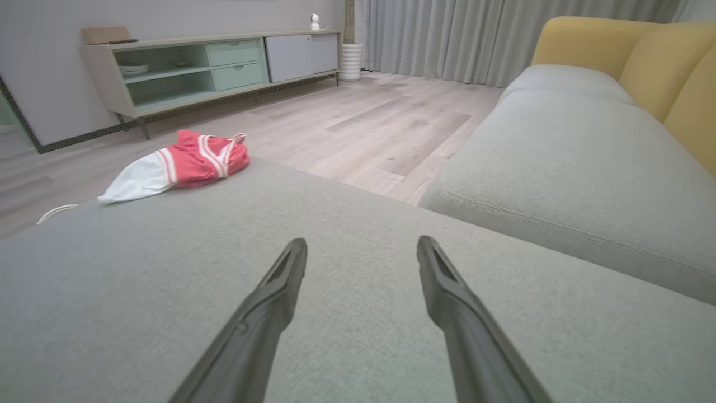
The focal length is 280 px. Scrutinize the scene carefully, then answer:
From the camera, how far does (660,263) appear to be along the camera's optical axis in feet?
1.216

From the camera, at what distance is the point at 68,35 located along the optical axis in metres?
1.415

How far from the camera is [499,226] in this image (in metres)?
0.464

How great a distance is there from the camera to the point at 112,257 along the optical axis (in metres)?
0.299

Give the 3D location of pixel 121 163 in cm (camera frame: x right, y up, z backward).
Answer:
(-122.4, 31.6, -138.9)

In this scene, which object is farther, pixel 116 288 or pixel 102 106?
pixel 102 106

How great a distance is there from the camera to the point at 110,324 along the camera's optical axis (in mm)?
233

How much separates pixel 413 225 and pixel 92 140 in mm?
2262

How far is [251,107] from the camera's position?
7.371ft

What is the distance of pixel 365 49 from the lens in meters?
3.664

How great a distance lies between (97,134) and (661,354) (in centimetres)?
253.2

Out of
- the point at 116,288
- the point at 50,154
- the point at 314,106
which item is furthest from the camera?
the point at 314,106

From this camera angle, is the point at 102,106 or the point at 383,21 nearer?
the point at 102,106

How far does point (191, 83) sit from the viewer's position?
6.384 ft

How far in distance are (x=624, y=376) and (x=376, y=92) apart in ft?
9.441

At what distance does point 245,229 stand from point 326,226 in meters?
0.098

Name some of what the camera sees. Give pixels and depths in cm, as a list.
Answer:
- garment (179, 167): 41.9 cm

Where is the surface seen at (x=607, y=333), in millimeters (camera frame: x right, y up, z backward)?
(210, -92, -224)
